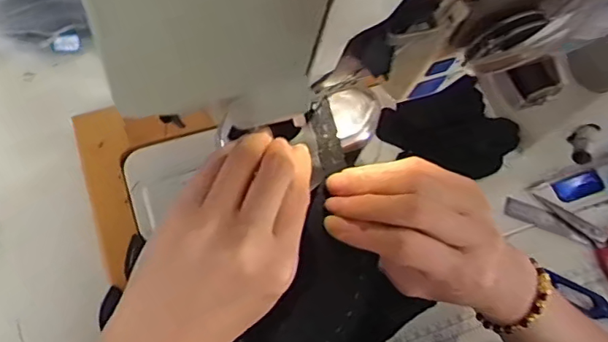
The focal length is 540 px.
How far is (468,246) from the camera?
27.3 cm

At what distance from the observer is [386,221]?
0.904ft

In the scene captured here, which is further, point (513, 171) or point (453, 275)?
point (513, 171)

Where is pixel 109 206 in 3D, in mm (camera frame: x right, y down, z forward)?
(-174, 31, 471)

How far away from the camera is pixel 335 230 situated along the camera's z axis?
0.288 meters

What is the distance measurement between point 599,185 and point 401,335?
0.923 feet

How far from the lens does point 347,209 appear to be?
28.9 cm

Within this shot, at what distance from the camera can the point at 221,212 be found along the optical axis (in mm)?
239

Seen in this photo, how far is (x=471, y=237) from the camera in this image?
10.86 inches

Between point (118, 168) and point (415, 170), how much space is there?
299mm

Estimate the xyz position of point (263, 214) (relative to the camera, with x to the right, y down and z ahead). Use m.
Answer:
(-0.018, 0.019, 0.241)

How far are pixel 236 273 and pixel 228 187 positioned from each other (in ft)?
0.130

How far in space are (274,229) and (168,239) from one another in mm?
48

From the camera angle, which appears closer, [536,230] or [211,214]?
[211,214]

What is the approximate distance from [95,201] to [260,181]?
28.5cm

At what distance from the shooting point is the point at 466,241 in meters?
0.274

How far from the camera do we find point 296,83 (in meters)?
0.182

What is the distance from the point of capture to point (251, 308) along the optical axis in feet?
0.769

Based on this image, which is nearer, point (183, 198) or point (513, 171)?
point (183, 198)

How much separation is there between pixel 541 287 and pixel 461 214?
11.5cm

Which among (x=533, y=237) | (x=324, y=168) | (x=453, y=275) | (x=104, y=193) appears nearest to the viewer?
(x=453, y=275)

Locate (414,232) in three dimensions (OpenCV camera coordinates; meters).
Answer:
(0.053, 0.029, 0.269)

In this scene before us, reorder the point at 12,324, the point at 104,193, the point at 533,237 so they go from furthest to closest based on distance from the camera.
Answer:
the point at 533,237
the point at 104,193
the point at 12,324
